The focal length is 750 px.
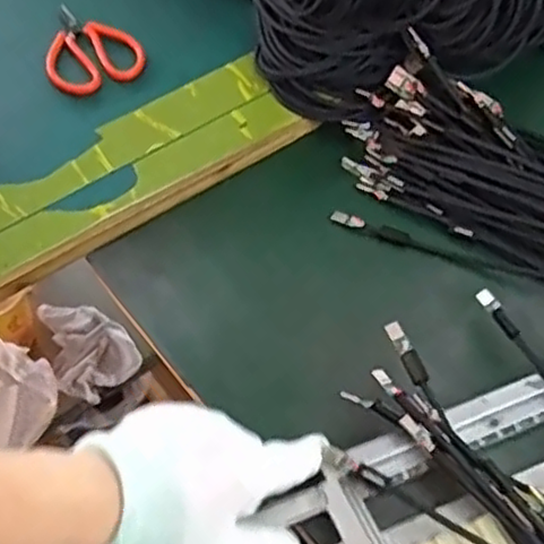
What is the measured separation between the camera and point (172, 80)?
59.8 cm

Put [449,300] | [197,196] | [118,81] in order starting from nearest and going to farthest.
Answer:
[449,300], [197,196], [118,81]

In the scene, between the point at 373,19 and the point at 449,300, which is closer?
the point at 449,300

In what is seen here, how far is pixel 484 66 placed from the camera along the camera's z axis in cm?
55.8

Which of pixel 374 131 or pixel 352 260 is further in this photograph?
pixel 374 131

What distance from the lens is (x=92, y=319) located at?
34.18 inches

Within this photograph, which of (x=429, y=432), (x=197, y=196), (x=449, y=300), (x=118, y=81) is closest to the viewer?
(x=429, y=432)

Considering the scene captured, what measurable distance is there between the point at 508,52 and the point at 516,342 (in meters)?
0.219

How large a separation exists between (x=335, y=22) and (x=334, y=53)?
0.073 feet

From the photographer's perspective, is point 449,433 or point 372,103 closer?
point 449,433

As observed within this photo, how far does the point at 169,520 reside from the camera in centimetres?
31.6

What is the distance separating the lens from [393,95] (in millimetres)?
581

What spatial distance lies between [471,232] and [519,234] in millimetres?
30

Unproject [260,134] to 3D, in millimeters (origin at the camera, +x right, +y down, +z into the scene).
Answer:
(-9, -102, 565)

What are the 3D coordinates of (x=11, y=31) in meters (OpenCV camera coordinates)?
(-0.237, -0.219, 0.673)

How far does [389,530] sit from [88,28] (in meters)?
0.456

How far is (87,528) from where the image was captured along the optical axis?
30.8 cm

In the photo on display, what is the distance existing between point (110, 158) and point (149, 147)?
30mm

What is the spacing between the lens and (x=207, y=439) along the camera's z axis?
34.7 centimetres

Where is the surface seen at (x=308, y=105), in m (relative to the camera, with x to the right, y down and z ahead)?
(0.026, -0.125, 0.578)

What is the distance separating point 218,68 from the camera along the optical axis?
1.989 feet

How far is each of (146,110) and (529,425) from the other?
1.145 ft

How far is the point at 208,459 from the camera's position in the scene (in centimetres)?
33.9
